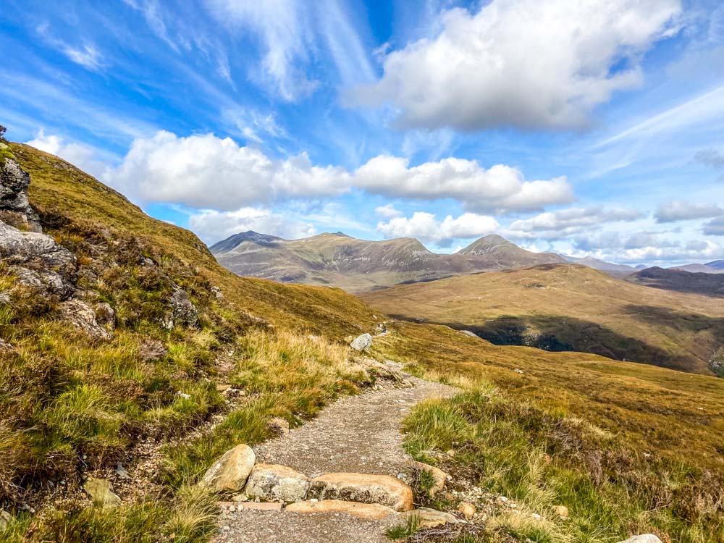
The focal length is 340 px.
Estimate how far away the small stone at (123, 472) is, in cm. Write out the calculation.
Endpoints: (117, 462), (131, 480)
True span: about 36.2 cm
Apparent span = sqrt((131 - 117)^2 + (480 - 462)^2) = 23 px
Depth = focal length * true span / apparent span = 340 * 36.2 / 23 = 535.1 cm
